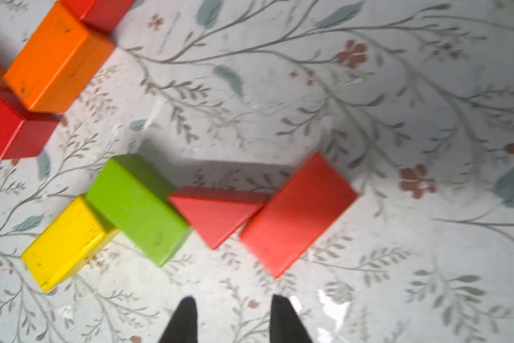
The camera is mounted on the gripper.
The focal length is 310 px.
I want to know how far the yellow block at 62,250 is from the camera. About 0.188 m from the camera.
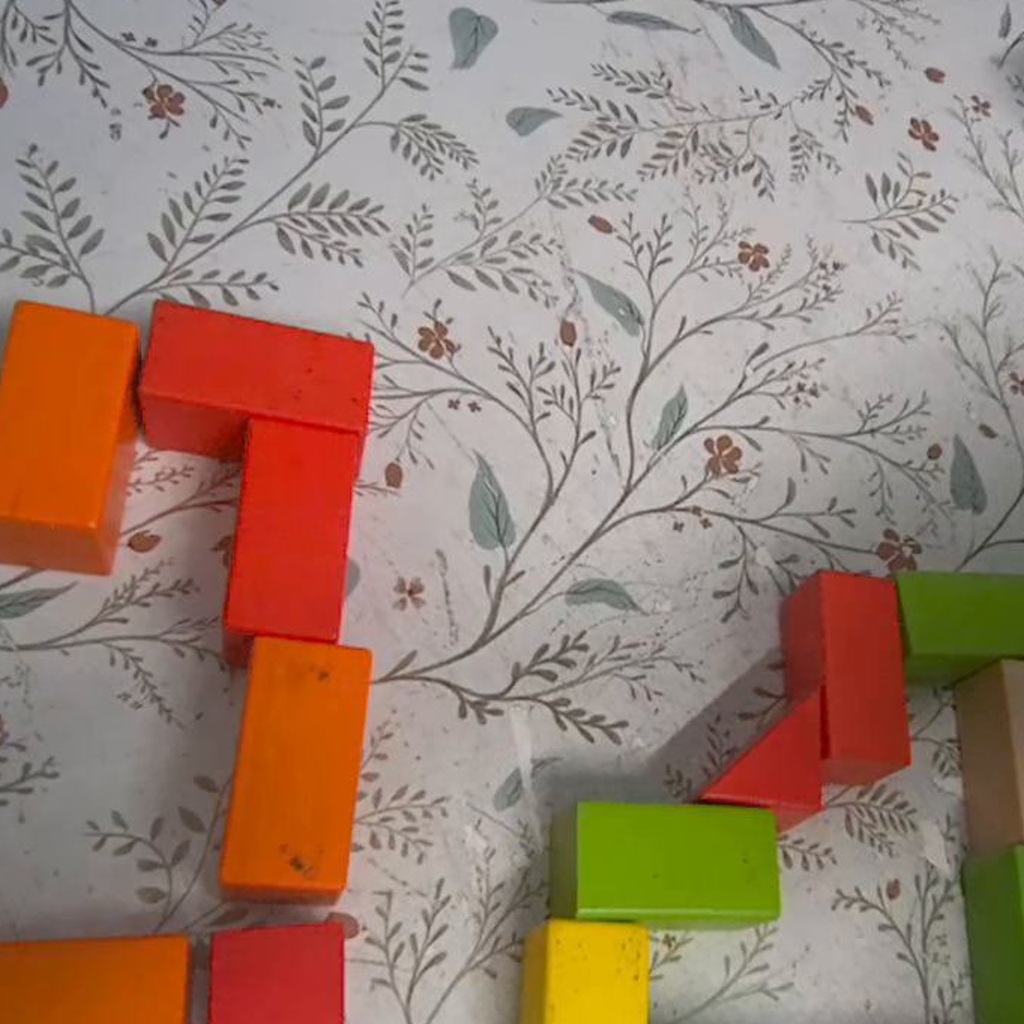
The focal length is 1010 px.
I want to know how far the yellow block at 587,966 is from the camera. About 0.261 m from the camera.
